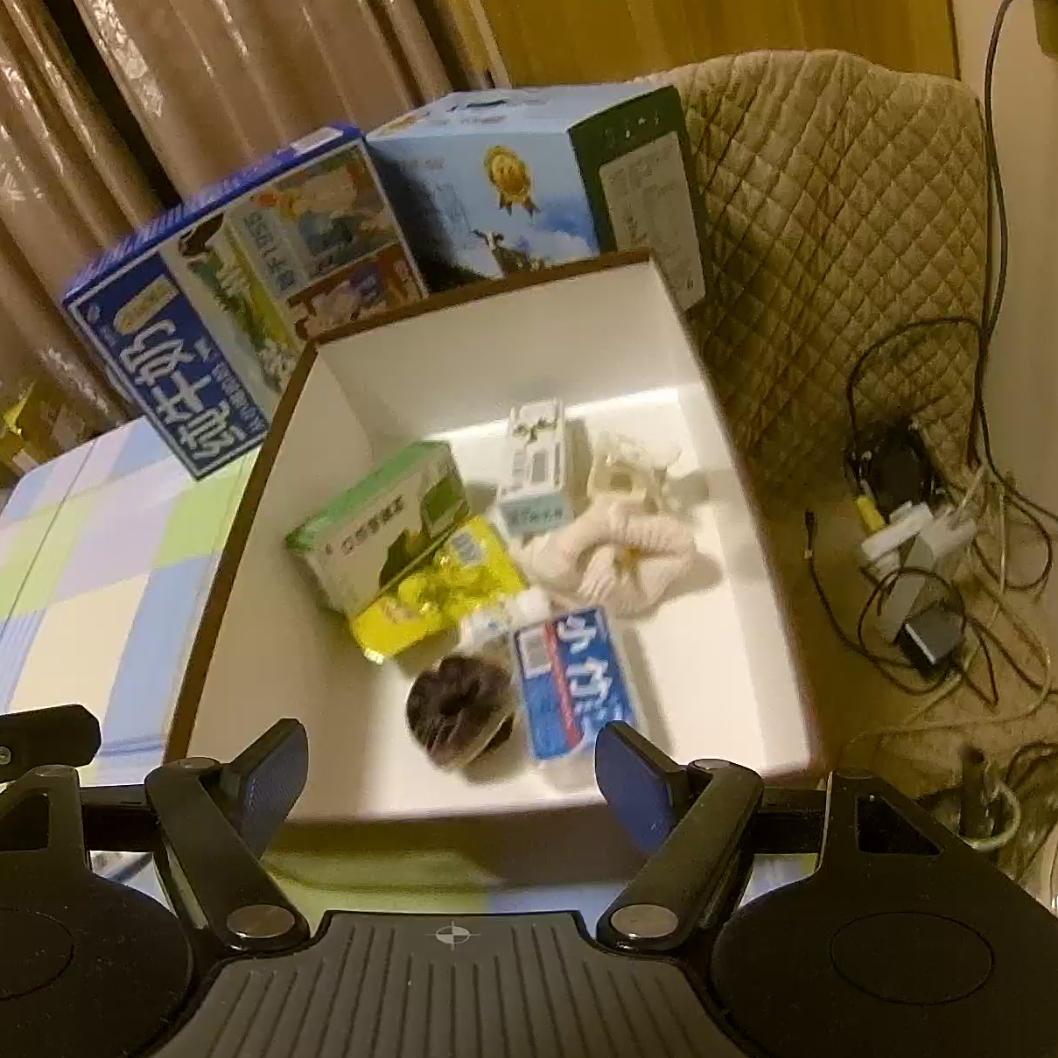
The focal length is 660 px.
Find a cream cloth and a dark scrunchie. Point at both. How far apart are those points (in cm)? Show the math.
Cream cloth: at (616, 553), depth ≈ 33.2 cm
Dark scrunchie: at (458, 710), depth ≈ 32.7 cm
Offset across the image ≈ 11.3 cm
Depth offset = 33.2 - 32.7 = 0.5 cm
Distance = √(offset across the image² + depth offset²) = √(11.3² + 0.5²) = 11.3 cm
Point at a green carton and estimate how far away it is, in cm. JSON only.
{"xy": [379, 530], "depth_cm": 38.3}
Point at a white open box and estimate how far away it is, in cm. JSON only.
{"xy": [479, 354], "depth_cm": 44.7}
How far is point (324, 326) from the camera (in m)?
0.541
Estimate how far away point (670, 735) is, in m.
0.306
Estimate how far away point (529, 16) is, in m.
0.425
